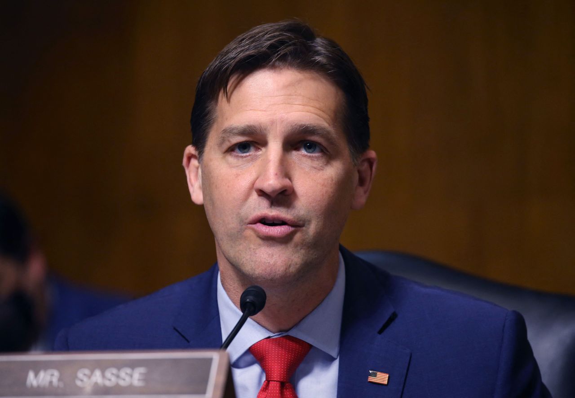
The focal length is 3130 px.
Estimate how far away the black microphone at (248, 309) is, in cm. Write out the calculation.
Opposite edges: (250, 286), (225, 349)
Real span across the line of sight ≈ 5.8 cm
Span in pixels = √((250 − 225)² + (349 − 286)²) = 68 px
Depth = focal length × real span ÷ span in pixels = 3130 × 5.8 ÷ 68 = 267.0 cm
